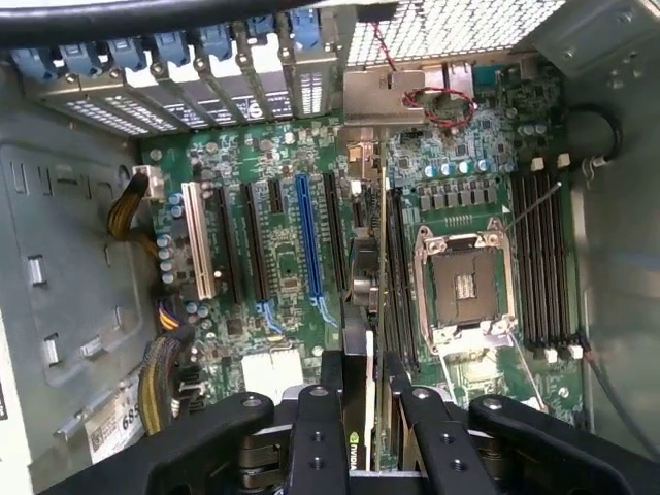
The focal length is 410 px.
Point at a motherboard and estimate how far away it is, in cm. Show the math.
Pixel: (264, 221)
Opposite edges: (159, 267), (572, 242)
Apparent span = √((572 - 159)² + (267 - 242)²) = 414 px
True span ≈ 31.8 cm
Distance from the camera = focal length · true span / apparent span = 410 · 31.8 / 414 = 31.5 cm
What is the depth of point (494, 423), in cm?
9.7
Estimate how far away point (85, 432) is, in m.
0.204
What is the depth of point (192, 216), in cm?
29.3
